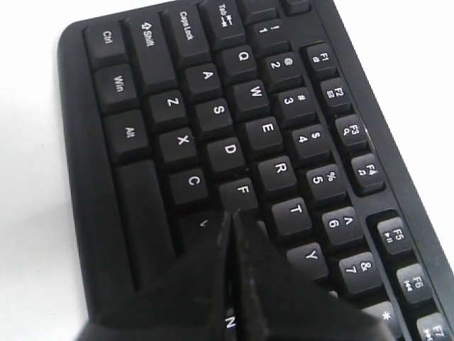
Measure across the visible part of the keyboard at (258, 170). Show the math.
True size ≈ 15.0 cm
Opposite edges: (69, 170), (406, 170)
Apparent size = 406 - 69 = 337 px
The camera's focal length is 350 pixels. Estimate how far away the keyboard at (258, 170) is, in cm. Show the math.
Distance = focal length · true size / apparent size = 350 · 15.0 / 337 = 15.6 cm
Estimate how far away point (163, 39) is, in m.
0.167
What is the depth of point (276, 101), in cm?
16.0
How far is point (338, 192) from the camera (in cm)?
14.9
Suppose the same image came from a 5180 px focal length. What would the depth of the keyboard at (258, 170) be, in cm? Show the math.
Distance = focal length · true size / apparent size = 5180 · 15.0 / 337 = 230.6 cm
